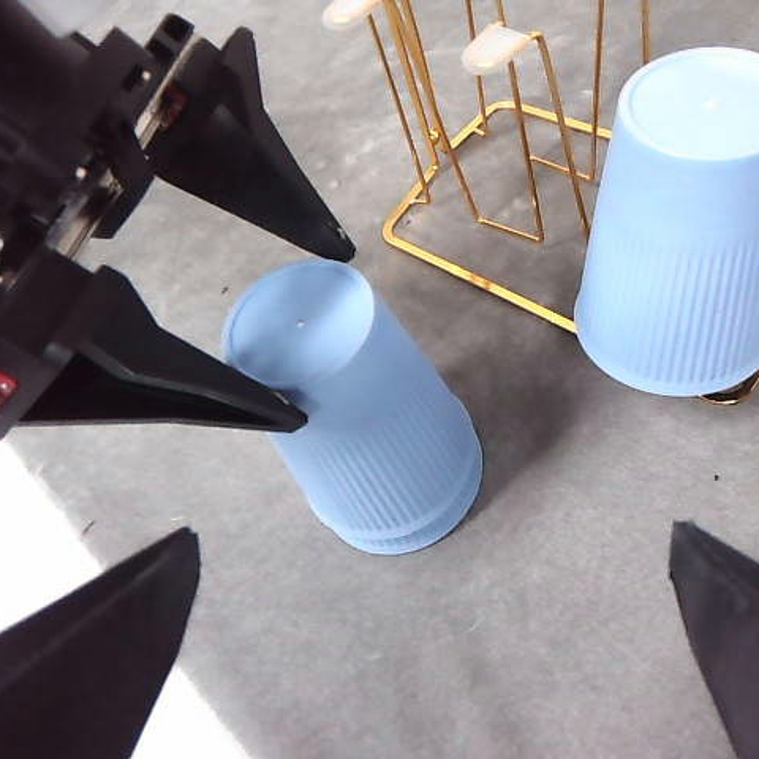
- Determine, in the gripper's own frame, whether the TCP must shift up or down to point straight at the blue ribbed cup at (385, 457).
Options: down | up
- down
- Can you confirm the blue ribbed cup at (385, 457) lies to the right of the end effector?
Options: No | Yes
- No
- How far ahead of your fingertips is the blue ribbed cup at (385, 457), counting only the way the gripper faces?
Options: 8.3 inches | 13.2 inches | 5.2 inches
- 5.2 inches
